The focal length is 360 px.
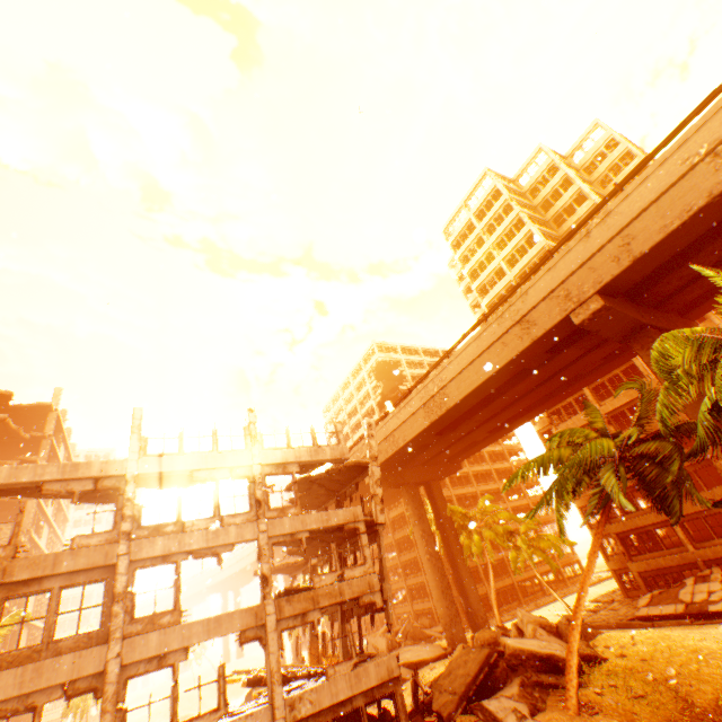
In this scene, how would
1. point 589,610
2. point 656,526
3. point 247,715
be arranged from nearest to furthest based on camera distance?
point 247,715
point 656,526
point 589,610

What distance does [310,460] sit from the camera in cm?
1845

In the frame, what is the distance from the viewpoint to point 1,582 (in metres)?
11.4

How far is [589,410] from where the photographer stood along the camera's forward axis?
14.8m

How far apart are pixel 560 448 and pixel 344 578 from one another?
10652 millimetres

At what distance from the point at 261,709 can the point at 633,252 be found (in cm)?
2330

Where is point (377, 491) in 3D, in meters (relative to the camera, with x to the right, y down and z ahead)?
(0.88, 7.00, 19.41)

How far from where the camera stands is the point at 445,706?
14898 millimetres

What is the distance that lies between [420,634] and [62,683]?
33481 millimetres

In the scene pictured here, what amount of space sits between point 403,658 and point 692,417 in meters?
25.8

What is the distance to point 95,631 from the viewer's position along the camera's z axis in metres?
11.8

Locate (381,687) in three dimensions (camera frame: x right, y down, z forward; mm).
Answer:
(825, 12913, 14273)

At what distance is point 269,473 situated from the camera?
17219 mm

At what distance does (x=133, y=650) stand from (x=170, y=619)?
1219mm

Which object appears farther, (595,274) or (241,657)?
(241,657)

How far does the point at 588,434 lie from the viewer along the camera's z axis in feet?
44.4

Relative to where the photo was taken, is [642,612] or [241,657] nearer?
[642,612]

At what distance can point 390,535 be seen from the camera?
55.1 m

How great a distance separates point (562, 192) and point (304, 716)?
51.7 metres

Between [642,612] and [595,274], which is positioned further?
[642,612]

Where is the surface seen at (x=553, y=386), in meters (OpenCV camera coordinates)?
(14.48, 1.91, 27.17)

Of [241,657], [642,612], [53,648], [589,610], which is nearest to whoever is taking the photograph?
[53,648]

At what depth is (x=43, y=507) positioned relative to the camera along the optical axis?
118 feet
